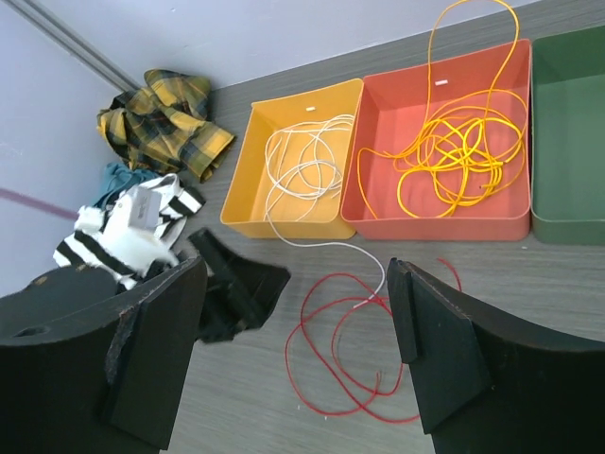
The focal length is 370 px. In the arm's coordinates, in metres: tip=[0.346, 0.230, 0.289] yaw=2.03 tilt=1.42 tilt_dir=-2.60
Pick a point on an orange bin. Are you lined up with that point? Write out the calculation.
Orange bin: pixel (393, 96)
Going straight down, the gripper lands at: (446, 367)
Gap right in the picture ~ 0.003 m
Gap up in the picture ~ 0.330 m
Picture right, in the arm's axes = (cos(yaw), sin(yaw)) = (cos(2.03), sin(2.03)) = (-0.443, 0.896)
Picture up, in the arm's axes = (-sin(yaw), cos(yaw)) = (-0.896, -0.443)
Move = gap right * picture right + gap up * picture up = 0.003 * (-0.443, 0.896) + 0.330 * (-0.896, -0.443) = (-0.297, -0.144) m
Goal = tip + move = (0.346, 0.230) + (-0.297, -0.144) = (0.049, 0.086) m
Length of the move = sqrt((-0.297)**2 + (-0.144)**2) = 0.330 m
Lined up (within 0.02 m)? 0.330 >= 0.02, so no
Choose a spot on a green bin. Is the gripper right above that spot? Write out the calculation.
Green bin: pixel (568, 79)
Going straight down, the gripper lands at: (446, 367)
Gap right in the picture ~ 0.184 m
Gap up in the picture ~ 0.279 m
Picture right, in the arm's axes = (cos(yaw), sin(yaw)) = (cos(2.03), sin(2.03)) = (-0.443, 0.896)
Picture up, in the arm's axes = (-sin(yaw), cos(yaw)) = (-0.896, -0.443)
Move = gap right * picture right + gap up * picture up = 0.184 * (-0.443, 0.896) + 0.279 * (-0.896, -0.443) = (-0.331, 0.041) m
Goal = tip + move = (0.346, 0.230) + (-0.331, 0.041) = (0.015, 0.271) m
Length of the move = sqrt((-0.331)**2 + 0.041**2) = 0.334 m
Lined up (within 0.02 m)? 0.334 >= 0.02, so no
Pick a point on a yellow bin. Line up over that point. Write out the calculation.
Yellow bin: pixel (244, 207)
Going straight down, the gripper lands at: (446, 367)
Gap right in the picture ~ -0.238 m
Gap up in the picture ~ 0.238 m
Picture right, in the arm's axes = (cos(yaw), sin(yaw)) = (cos(2.03), sin(2.03)) = (-0.443, 0.896)
Picture up, in the arm's axes = (-sin(yaw), cos(yaw)) = (-0.896, -0.443)
Move = gap right * picture right + gap up * picture up = -0.238 * (-0.443, 0.896) + 0.238 * (-0.896, -0.443) = (-0.108, -0.319) m
Goal = tip + move = (0.346, 0.230) + (-0.108, -0.319) = (0.238, -0.089) m
Length of the move = sqrt((-0.108)**2 + (-0.319)**2) = 0.337 m
Lined up already (within 0.02 m)? 0.337 >= 0.02, so no
